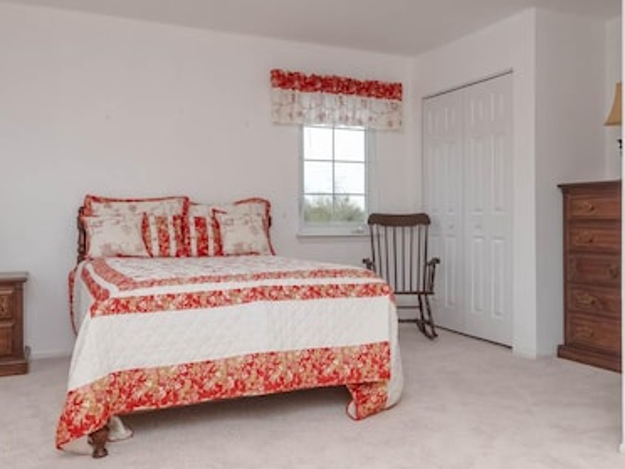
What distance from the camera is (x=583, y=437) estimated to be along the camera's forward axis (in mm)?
2644

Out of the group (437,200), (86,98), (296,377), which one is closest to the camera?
(296,377)

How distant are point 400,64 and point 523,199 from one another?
6.19 ft

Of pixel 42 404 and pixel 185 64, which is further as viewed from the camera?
pixel 185 64

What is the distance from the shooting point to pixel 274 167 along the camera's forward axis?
5052 mm

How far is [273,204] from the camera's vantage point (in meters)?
5.05

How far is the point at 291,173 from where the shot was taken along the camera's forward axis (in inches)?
201

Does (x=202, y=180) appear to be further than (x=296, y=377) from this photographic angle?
Yes

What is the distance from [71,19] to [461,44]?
2.91m

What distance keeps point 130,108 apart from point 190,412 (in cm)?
241

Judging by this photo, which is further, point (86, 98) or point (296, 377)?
point (86, 98)

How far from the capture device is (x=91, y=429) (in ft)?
8.35

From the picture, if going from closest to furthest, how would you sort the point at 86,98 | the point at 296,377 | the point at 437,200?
the point at 296,377 < the point at 86,98 < the point at 437,200

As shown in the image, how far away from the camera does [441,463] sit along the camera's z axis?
2421 mm

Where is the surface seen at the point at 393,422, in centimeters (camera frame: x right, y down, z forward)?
(39, 88, 291)

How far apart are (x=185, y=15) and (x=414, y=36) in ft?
5.73

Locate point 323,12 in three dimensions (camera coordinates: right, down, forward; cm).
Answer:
(8, -155, 430)

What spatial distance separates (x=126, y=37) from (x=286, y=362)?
9.38ft

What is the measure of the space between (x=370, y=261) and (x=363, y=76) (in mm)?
1623

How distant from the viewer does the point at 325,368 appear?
9.82ft

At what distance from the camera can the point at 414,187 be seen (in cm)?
559

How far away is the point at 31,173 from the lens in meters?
4.35

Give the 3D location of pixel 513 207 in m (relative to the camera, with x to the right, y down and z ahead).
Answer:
(1.45, -0.19, 4.39)
